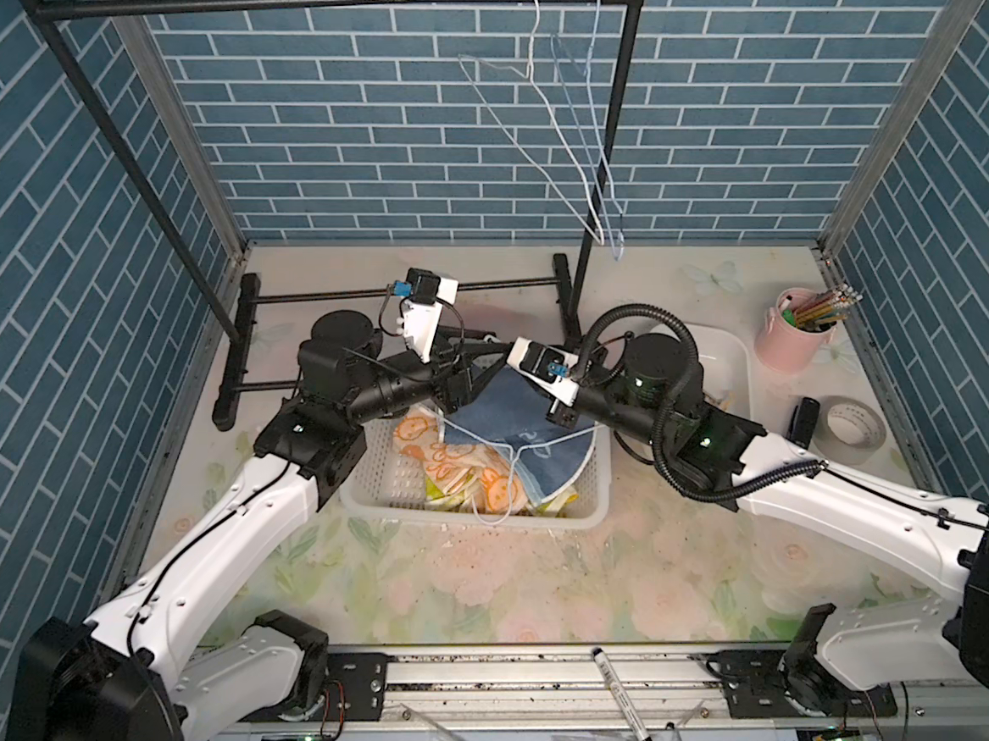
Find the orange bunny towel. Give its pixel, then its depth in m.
(489, 478), 0.825 m
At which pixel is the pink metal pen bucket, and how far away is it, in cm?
(789, 349), 101.8 cm
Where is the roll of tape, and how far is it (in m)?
(847, 432), 0.986 m
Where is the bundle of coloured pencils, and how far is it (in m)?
(830, 306), 0.933 m
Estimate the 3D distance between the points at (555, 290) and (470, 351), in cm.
51.6
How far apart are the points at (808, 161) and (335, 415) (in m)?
0.96
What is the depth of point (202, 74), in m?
0.99
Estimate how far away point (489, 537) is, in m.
0.87
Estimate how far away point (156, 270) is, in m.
1.00
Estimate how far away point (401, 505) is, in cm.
89.7
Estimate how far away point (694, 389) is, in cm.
57.4
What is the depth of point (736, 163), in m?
1.13
